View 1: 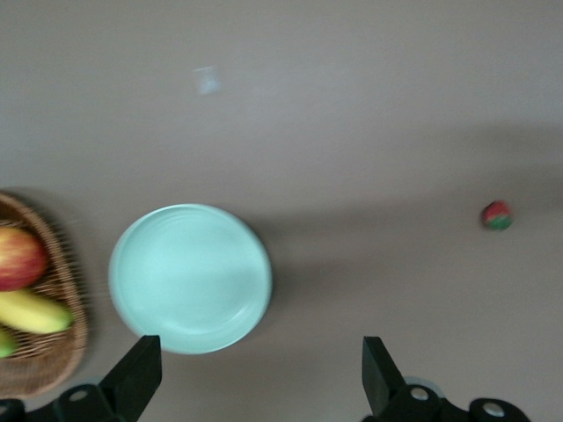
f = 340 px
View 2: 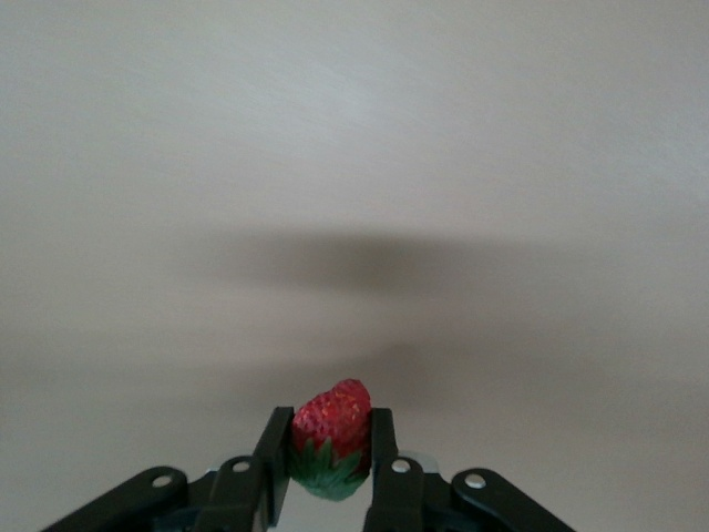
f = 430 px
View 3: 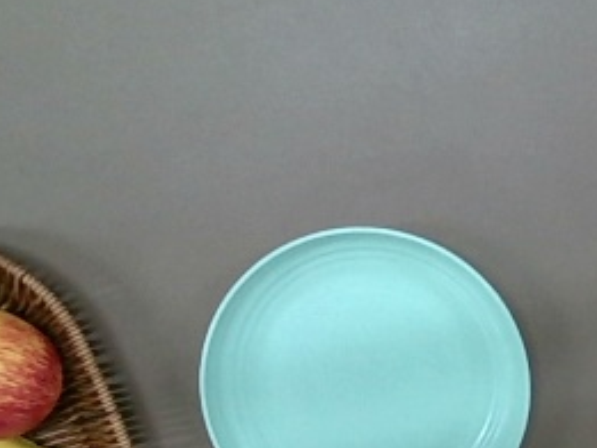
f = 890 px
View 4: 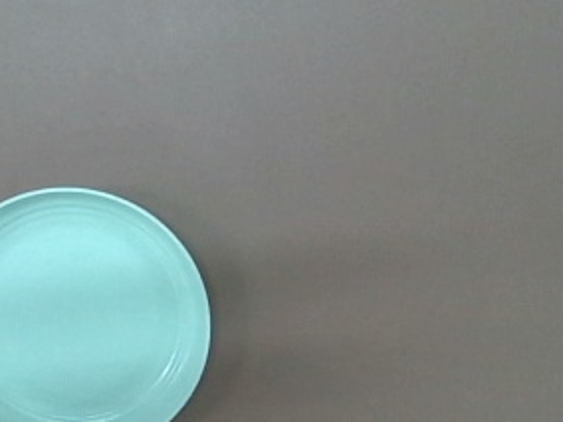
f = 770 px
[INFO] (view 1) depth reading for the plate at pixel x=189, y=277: 448 mm
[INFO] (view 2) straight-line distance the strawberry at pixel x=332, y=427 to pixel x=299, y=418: 12 mm
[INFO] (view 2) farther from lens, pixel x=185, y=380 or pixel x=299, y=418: pixel x=185, y=380
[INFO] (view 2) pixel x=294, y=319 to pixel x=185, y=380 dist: 77 mm
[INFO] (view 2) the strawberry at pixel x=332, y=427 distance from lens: 140 mm
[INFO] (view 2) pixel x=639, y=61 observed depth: 218 mm
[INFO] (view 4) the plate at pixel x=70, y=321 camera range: 538 mm
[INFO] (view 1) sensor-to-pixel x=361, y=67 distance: 407 mm
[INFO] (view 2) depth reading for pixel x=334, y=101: 222 mm
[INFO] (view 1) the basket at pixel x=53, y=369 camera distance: 449 mm
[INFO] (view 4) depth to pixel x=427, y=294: 582 mm
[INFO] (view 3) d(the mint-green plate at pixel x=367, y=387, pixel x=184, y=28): 237 mm
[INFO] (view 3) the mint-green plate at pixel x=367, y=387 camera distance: 546 mm
